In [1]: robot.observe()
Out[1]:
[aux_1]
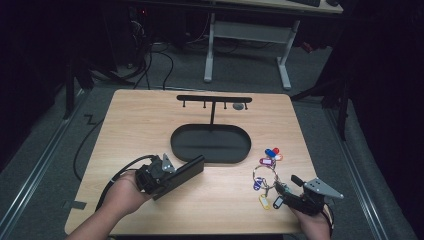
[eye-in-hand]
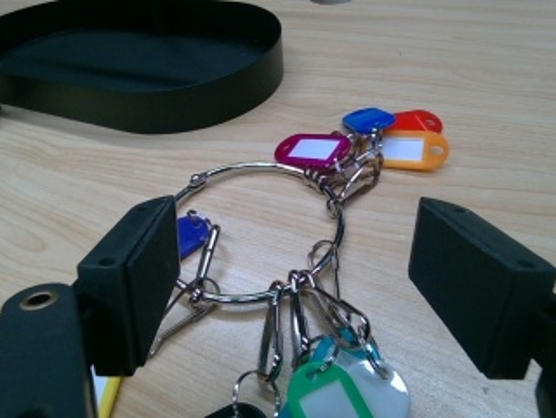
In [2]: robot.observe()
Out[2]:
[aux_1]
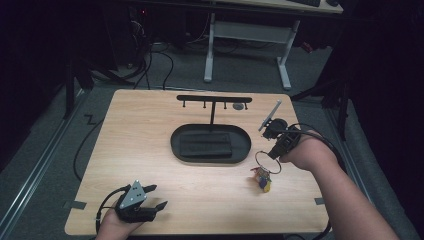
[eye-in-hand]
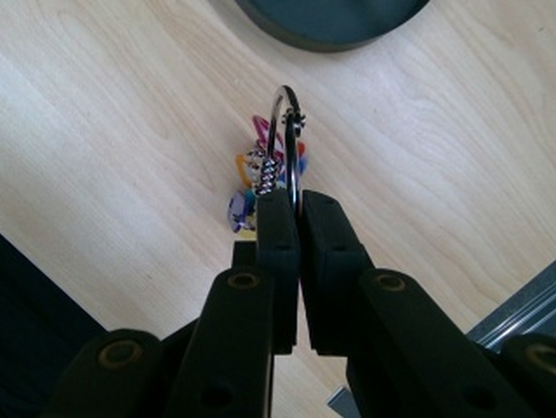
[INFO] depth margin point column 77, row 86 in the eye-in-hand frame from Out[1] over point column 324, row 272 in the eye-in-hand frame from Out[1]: 3.0 inches
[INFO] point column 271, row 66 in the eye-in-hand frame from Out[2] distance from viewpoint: 10.2 inches
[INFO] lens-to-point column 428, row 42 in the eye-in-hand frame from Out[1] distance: 12.1 inches
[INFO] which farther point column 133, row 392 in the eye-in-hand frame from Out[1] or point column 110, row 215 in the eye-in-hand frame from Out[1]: point column 110, row 215 in the eye-in-hand frame from Out[1]
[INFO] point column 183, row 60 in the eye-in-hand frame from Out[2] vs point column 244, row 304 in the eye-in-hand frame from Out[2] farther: point column 183, row 60 in the eye-in-hand frame from Out[2]
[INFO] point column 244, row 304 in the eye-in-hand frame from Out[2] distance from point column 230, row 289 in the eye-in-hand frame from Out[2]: 0.2 inches
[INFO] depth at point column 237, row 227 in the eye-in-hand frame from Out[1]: 7.0 inches
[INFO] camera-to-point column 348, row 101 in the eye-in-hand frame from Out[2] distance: 10.6 inches
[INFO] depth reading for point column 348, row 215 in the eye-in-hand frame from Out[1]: 7.1 inches
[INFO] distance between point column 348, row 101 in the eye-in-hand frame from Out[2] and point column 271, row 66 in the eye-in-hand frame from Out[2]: 2.3 inches
